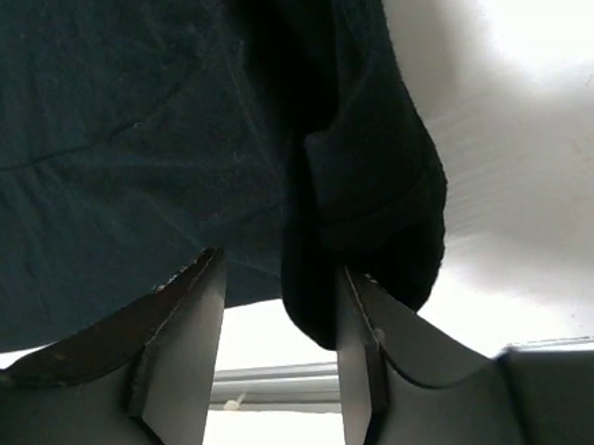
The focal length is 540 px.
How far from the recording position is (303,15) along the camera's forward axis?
0.131 m

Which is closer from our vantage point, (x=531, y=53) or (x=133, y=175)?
(x=531, y=53)

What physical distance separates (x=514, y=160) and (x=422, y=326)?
7.0 cm

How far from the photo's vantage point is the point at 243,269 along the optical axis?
0.207m

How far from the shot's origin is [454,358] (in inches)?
3.01

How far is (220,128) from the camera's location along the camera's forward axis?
0.556 feet

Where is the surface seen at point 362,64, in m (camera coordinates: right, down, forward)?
(0.016, -0.038, 0.126)

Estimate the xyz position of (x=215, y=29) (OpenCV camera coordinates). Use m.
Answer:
(-0.023, -0.054, 0.148)

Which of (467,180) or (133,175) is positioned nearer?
(467,180)

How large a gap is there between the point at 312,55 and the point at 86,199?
0.138 m

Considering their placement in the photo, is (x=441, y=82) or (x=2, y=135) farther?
(x=2, y=135)

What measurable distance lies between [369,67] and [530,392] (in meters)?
0.100

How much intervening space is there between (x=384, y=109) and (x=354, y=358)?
60 mm

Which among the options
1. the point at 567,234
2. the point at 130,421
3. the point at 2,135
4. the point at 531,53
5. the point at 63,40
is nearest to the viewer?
the point at 130,421

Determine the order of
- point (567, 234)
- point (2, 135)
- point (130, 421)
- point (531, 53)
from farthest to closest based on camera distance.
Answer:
point (2, 135) > point (567, 234) > point (531, 53) > point (130, 421)

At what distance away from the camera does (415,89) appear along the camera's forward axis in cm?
14.0

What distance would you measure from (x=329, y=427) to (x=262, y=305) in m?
0.093

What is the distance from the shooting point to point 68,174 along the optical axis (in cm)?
22.3

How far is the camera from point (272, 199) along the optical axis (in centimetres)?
17.7

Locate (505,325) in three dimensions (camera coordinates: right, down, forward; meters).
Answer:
(0.071, 0.035, 0.182)

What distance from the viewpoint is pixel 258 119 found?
0.145m

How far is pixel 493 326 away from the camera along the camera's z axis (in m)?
0.185

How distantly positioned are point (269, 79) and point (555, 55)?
0.224 feet
